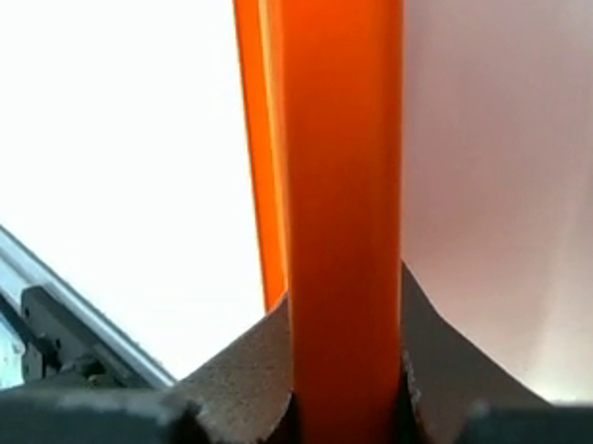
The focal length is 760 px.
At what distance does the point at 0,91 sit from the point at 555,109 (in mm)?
373

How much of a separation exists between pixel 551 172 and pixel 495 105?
25 millimetres

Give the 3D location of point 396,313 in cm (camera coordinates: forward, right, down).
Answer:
(8.4, 1.1, 1.0)

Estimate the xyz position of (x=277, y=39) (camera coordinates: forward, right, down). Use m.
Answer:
(0.072, -0.002, -0.017)

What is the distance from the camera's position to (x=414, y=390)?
0.272 feet

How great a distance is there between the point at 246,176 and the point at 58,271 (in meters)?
0.197

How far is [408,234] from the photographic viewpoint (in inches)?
9.40

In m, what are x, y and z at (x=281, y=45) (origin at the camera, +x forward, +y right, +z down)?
(0.071, -0.001, -0.017)

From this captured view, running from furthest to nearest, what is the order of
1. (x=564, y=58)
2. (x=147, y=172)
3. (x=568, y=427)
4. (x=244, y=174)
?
(x=147, y=172), (x=244, y=174), (x=564, y=58), (x=568, y=427)

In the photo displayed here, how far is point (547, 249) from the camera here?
202 mm

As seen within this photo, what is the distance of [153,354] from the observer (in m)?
0.380

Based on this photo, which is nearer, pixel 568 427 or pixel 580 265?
pixel 568 427

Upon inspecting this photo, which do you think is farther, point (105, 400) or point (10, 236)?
point (10, 236)

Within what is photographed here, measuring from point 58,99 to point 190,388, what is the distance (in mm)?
355

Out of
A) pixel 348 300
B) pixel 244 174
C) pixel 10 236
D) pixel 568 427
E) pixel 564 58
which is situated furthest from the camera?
pixel 10 236

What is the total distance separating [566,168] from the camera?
193 millimetres

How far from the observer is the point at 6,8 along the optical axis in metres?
0.441

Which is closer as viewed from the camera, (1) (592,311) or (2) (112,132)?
(1) (592,311)

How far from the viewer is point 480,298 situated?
0.730 ft

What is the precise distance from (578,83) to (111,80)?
241 millimetres

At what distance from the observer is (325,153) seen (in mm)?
75

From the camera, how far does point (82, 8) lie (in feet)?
1.228
